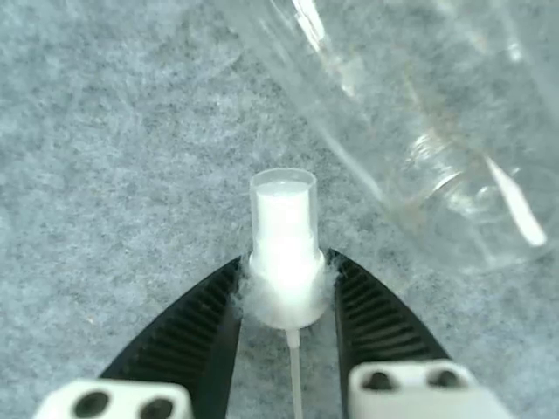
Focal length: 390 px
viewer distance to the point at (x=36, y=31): 9.7 cm.
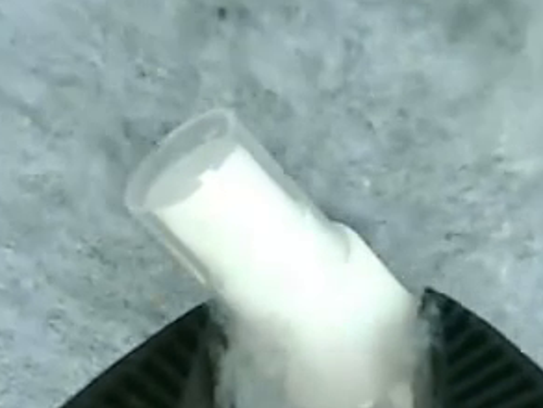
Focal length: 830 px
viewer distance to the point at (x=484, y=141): 11.2 cm.
